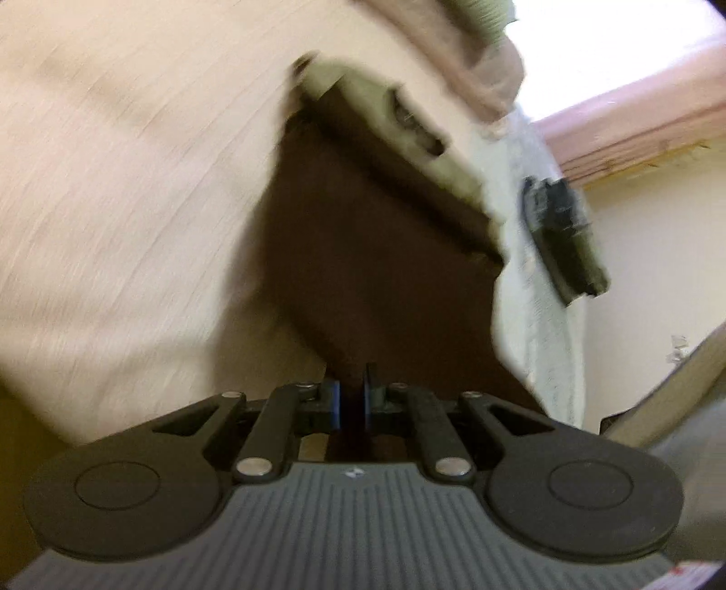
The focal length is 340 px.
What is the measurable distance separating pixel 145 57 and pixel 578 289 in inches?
41.69

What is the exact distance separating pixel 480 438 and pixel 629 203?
2.349 meters

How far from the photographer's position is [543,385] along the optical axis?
2.151ft

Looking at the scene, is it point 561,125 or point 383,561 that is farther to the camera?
point 561,125

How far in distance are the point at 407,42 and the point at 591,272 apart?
0.750m

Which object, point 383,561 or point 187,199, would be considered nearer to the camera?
point 383,561

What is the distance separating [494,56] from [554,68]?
1205 millimetres

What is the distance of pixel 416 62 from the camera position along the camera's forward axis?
0.576 metres

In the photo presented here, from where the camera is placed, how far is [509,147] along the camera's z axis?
34.14 inches

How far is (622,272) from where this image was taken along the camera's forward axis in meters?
1.468

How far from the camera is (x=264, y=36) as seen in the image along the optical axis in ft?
0.994

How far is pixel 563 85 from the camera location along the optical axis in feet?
4.502

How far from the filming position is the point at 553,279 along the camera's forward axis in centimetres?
83.0

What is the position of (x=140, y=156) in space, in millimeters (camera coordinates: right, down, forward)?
(-168, -105, 194)

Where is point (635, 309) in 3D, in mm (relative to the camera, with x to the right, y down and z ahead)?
(1440, 71, 1323)

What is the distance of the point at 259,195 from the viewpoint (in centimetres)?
26.5

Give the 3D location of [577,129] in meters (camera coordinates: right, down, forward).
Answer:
(1.241, -0.964, 1.454)

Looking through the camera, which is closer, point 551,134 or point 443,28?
point 443,28

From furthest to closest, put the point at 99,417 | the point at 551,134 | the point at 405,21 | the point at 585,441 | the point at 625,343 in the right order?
the point at 551,134
the point at 625,343
the point at 405,21
the point at 99,417
the point at 585,441

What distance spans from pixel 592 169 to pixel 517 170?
4.078ft

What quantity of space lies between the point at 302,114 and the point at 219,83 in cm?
9.4

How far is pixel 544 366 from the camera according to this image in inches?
26.52

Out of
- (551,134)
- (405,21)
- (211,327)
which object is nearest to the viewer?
(211,327)
